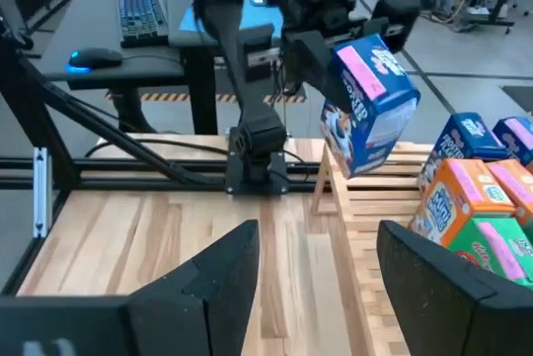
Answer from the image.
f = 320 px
How far in the gripper's pointing direction does the blue box @ 528,144 lie beyond the fingertips? (Unit: cm)
Answer: Measured along the approach axis, the fingertips are short of the blue box @ 528,144 by 26.6 cm.
